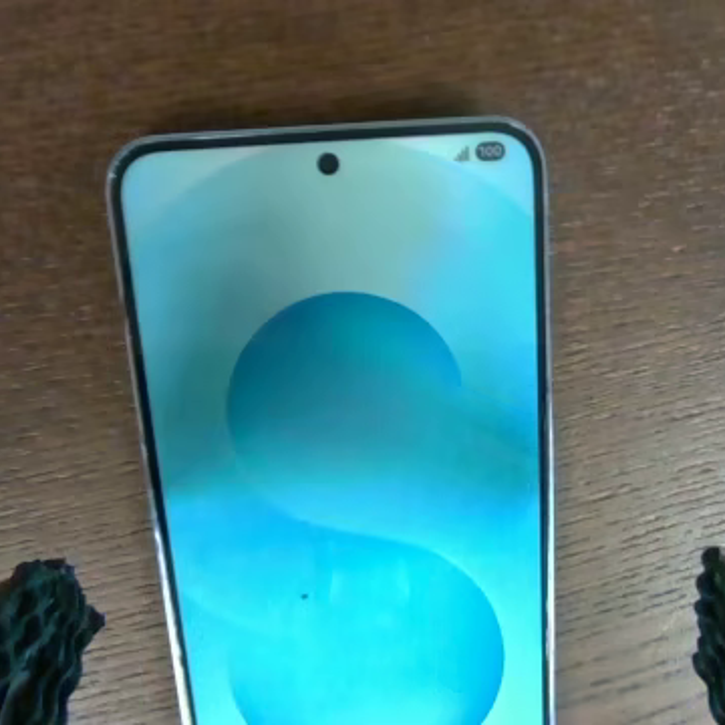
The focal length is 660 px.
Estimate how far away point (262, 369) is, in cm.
11.1
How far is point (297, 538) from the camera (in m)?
0.117
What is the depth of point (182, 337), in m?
0.109
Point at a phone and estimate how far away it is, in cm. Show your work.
Position in the image: (331, 248)
Opposite edges: (142, 429), (549, 420)
Apparent size = √((549 - 142)² + (429 - 420)²) = 407 px
True size ≈ 7.1 cm
Depth = focal length × true size / apparent size = 660 × 7.1 / 407 = 11.5 cm
